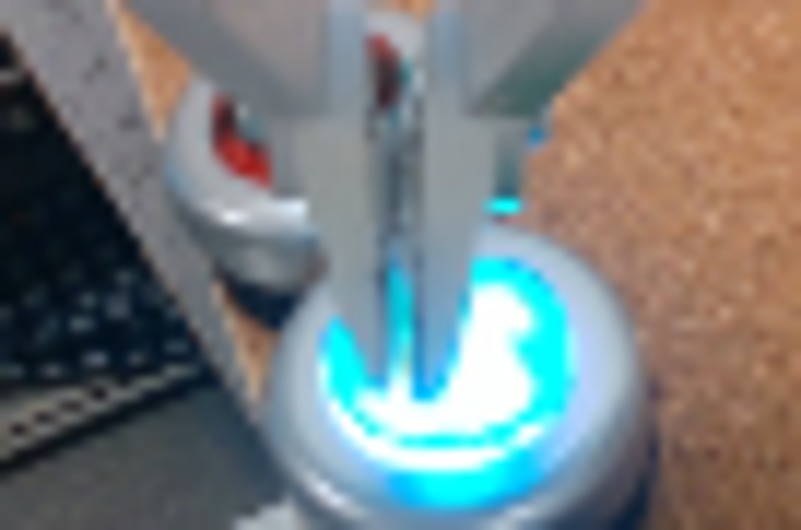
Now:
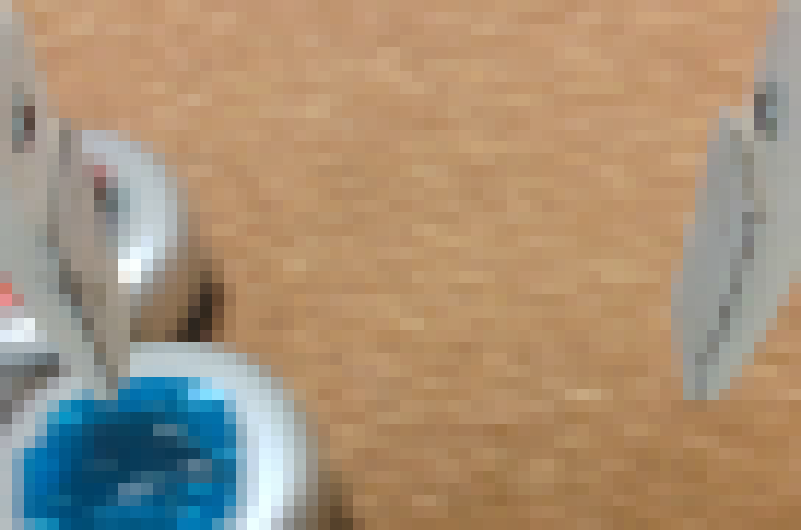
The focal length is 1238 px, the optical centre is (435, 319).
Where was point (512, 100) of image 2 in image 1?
out of view
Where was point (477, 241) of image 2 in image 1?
[780, 136]
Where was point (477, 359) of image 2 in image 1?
[786, 262]
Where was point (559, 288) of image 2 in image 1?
out of view
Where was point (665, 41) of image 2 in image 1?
out of view
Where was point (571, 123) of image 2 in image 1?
out of view
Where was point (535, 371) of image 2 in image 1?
out of view
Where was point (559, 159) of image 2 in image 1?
out of view
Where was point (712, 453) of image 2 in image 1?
out of view
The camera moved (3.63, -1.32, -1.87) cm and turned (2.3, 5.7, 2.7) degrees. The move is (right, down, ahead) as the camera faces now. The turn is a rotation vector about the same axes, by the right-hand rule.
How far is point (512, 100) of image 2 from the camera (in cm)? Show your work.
Same point in image 1: out of view, so can't triangulate
Estimated depth ≈ 32.4 cm
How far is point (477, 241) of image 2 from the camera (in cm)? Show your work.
Same point in image 1: (780, 136)
Lens distortion: small
Corrected for the turn = (780, 136) rotated by (-2.3, -5.7, -2.7) degrees = (642, 177)
Disparity in x = 642 - 477 = 165 px
Pixels from centre = 642 - 435 = 207 px
Depth = (focal length × move right - pixels from centre × move ahead) / disparity = (1238 × 3.63 - 207 × (-1.87)) / 165 = (4493.94 - (-387.09)) / 165 = 4881.03 / 165 = 29.6 cm
